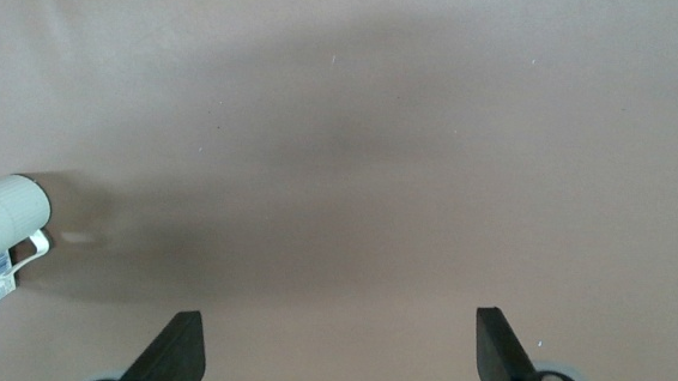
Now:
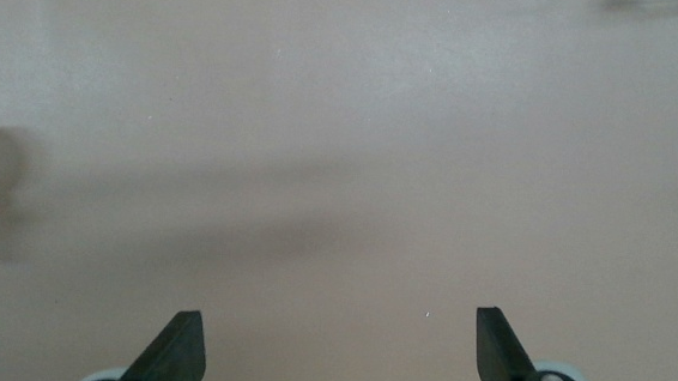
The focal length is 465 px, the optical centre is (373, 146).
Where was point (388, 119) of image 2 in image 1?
[480, 129]
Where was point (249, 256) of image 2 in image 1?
[331, 289]
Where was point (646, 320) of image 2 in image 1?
out of view
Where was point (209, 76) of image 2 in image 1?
[256, 97]
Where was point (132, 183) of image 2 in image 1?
[196, 221]
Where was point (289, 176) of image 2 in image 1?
[364, 204]
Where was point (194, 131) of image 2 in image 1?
[251, 161]
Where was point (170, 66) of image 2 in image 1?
[211, 90]
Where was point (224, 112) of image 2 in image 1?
[280, 137]
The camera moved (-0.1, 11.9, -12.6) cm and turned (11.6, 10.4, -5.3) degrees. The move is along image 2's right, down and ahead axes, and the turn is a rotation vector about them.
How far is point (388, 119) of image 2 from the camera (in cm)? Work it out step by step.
Same point in image 1: (480, 129)
Lens distortion: small
Without the rotation = (480, 129) rotated by (-11.6, -10.4, 5.3) degrees = (391, 229)
Shift in y = 229 - 119 = 110 px
Pixels from centre = 229 - 146 = 83 px
Depth = (focal length * move down - pixels from centre * move ahead) / shift = (465 * 11.9 - 83 * (-12.6)) / 110 = (5533.5 - (-1045.8)) / 110 = 6579.3 / 110 = 59.8 cm
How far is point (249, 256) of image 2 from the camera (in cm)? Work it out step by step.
Same point in image 1: (331, 289)
Lens distortion: small
Without the rotation = (331, 289) rotated by (-11.6, -10.4, 5.3) degrees = (216, 399)
Shift in y = 399 - 256 = 143 px
Pixels from centre = 399 - 146 = 253 px
Depth = (focal length * move down - pixels from centre * move ahead) / shift = (465 * 11.9 - 253 * (-12.6)) / 143 = (5533.5 - (-3187.8)) / 143 = 8721.3 / 143 = 61.0 cm
